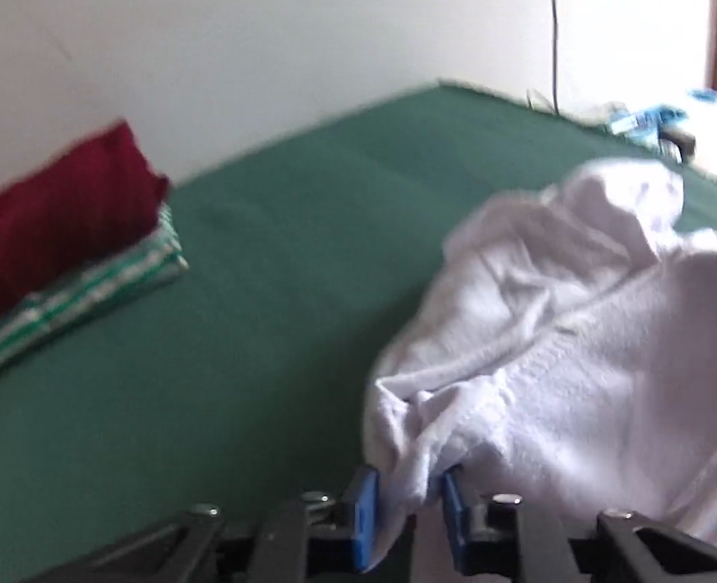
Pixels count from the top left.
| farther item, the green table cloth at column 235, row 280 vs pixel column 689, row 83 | Pixel column 689, row 83 |
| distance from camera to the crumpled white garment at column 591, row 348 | 6.7 in |
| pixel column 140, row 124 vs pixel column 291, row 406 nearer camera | Pixel column 291, row 406 |
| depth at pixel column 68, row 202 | 14.8 in |
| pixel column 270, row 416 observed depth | 11.4 in |
